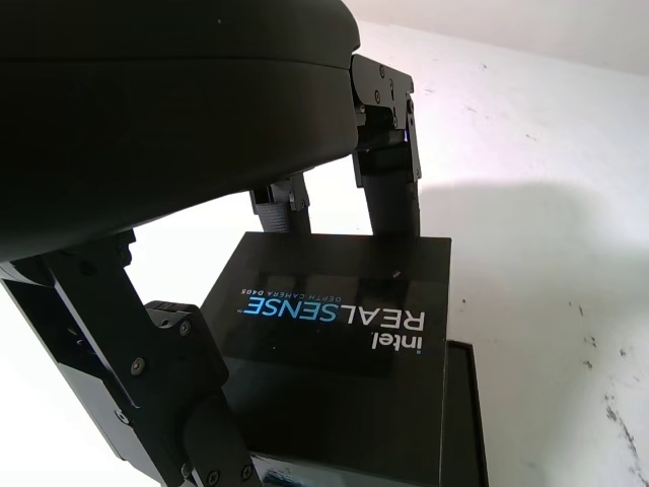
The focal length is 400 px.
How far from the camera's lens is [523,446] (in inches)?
8.58

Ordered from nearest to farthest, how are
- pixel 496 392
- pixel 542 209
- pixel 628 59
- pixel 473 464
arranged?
pixel 473 464 → pixel 496 392 → pixel 542 209 → pixel 628 59

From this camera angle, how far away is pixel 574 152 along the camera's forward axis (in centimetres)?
41.9

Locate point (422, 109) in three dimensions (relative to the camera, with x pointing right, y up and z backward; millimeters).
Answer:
(109, 144, -438)

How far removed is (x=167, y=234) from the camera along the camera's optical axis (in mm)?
281

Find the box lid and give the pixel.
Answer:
(340, 350)

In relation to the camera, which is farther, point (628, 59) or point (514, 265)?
point (628, 59)

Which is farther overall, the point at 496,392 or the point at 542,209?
the point at 542,209

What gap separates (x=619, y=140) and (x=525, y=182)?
0.171 m

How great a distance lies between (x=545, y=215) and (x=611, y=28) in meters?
0.375

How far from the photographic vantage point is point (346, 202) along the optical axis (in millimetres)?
319

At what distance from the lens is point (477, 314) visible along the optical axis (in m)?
0.270

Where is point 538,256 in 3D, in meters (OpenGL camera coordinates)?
(0.171, -0.013, -0.314)

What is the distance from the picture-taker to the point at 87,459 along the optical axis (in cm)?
18.5

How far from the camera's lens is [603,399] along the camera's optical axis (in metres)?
0.242

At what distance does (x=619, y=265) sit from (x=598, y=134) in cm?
20.8

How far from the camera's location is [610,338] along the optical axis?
0.272 meters

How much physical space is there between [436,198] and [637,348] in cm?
17.7
